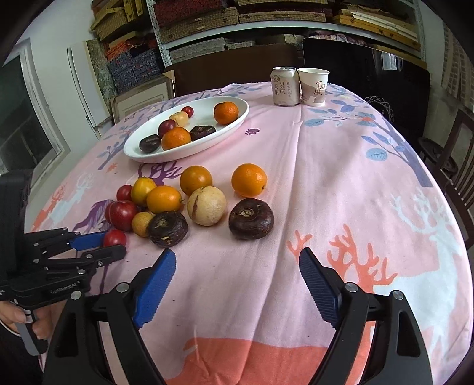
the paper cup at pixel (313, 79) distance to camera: 11.4 in
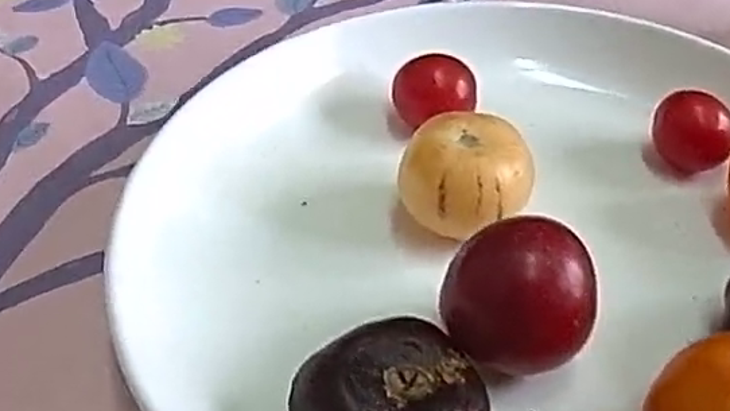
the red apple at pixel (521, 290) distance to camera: 7.8 in
